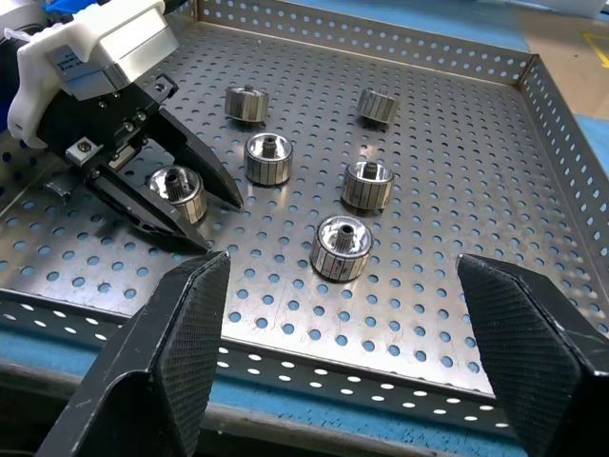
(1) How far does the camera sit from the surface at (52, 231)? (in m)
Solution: approx. 0.228 m
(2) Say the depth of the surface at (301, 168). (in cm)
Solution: approx. 29.8 cm
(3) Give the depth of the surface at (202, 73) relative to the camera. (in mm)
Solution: approx. 367 mm
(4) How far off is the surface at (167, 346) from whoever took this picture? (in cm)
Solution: approx. 6.4 cm
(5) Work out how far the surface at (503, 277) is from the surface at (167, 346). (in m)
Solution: approx. 0.070 m
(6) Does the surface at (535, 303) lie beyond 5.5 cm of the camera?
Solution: yes
